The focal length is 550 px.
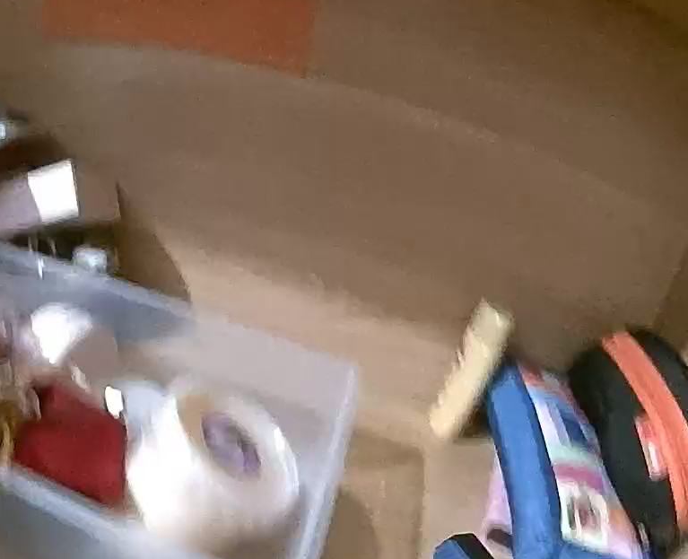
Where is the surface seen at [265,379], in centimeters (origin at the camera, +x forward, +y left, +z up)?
(30.4, 4.3, -5.6)

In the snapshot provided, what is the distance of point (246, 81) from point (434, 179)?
5.72 inches

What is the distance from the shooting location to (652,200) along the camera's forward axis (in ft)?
1.23

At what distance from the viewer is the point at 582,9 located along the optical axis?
0.34 metres

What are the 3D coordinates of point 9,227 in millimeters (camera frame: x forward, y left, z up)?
(326, 221, 44)

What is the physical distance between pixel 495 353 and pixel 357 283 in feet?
0.38

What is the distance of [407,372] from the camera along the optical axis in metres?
0.43

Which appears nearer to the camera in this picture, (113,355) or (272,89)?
(113,355)

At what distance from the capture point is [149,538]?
14.9cm

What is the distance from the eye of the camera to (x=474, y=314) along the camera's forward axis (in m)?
0.41

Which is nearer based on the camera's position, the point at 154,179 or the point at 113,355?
the point at 113,355

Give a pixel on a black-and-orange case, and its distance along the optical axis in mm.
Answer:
[655, 430], 273 mm

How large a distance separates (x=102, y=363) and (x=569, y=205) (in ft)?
1.09

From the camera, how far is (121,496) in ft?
0.61

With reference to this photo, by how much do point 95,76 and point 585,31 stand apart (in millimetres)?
355

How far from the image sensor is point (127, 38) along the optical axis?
14.10 inches

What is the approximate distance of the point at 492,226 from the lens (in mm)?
393

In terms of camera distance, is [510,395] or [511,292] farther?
[511,292]
